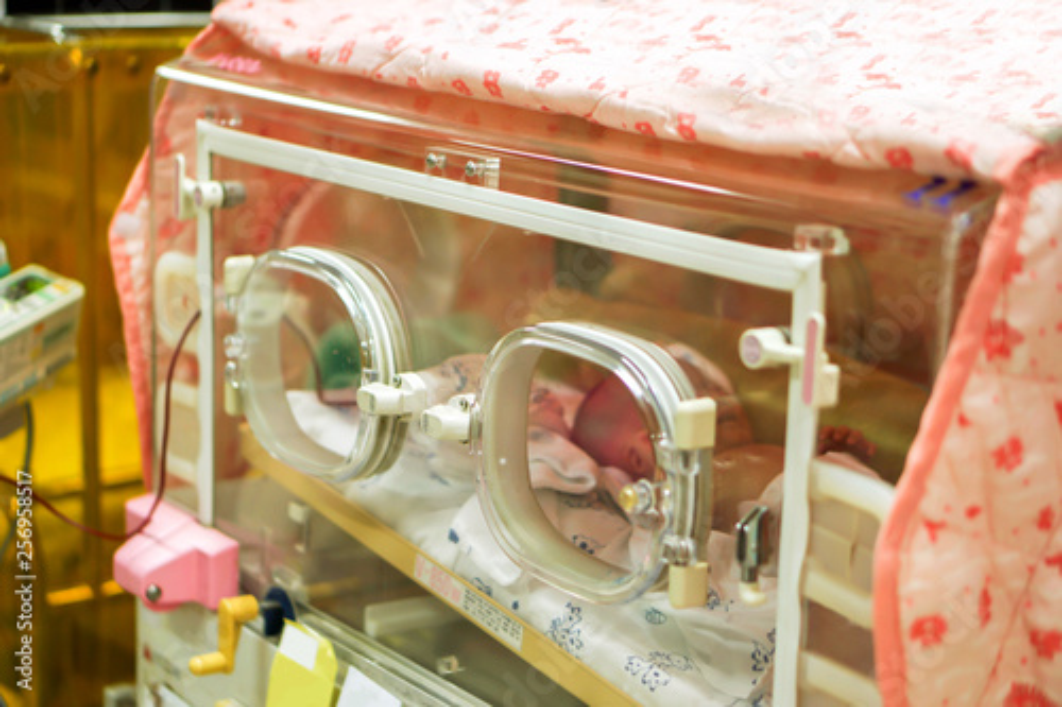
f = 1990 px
which of the incubator porthole cover seen at (521, 495) and the spot at pixel (990, 228) does the camera see from farther away
incubator porthole cover seen at (521, 495)
Tell me if the metal latch seen at (752, 555) is farther away than the spot at pixel (517, 117).
No
Between the spot at pixel (812, 376) and the spot at pixel (255, 287), which is at greater depth?
spot at pixel (255, 287)
